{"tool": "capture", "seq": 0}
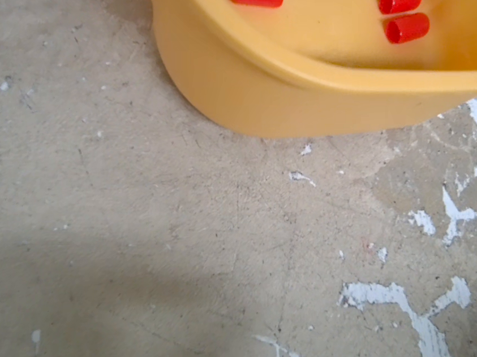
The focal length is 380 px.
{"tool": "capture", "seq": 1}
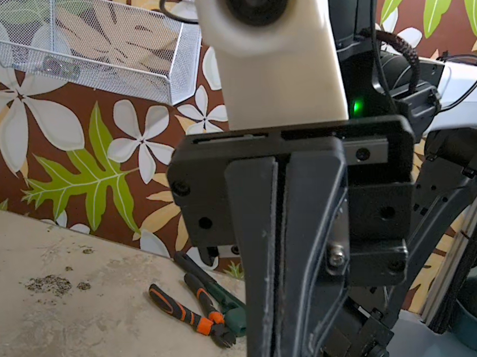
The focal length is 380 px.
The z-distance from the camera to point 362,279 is 16.4 centimeters.
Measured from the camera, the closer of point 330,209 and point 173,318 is point 330,209.
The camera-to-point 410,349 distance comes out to 63.6 centimeters.
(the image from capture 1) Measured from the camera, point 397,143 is 14.8 centimeters away.
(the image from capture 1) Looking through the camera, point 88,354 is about 47.6 centimeters away.
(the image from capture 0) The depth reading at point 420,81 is 10.0 centimeters.
